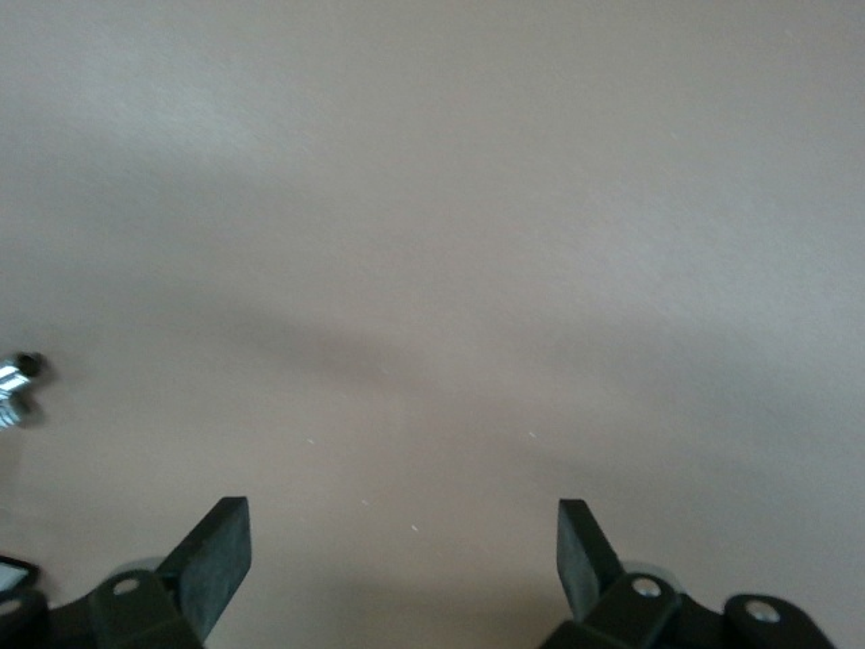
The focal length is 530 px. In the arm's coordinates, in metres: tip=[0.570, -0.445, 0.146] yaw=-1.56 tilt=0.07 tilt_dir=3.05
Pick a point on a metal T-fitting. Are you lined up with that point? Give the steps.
Metal T-fitting: at (22, 371)
Spot straight below the gripper: (421, 393)
Error right in the image: about -0.231 m
Error up in the image: about 0.019 m
Image right, in the arm's axes = (cos(yaw), sin(yaw)) = (cos(-1.56), sin(-1.56)) = (0.011, -1.000)
Image up, in the arm's axes = (-sin(yaw), cos(yaw)) = (1.000, 0.011)
Move = error right * image right + error up * image up = -0.231 * (0.011, -1.000) + 0.019 * (1.000, 0.011) = (0.016, 0.231) m
New position = tip + move = (0.570, -0.445) + (0.016, 0.231) = (0.586, -0.214) m
Length of the move = sqrt(0.016^2 + 0.231^2) = 0.232 m
Lined up (within 0.02 m)? 0.232 >= 0.02, so no
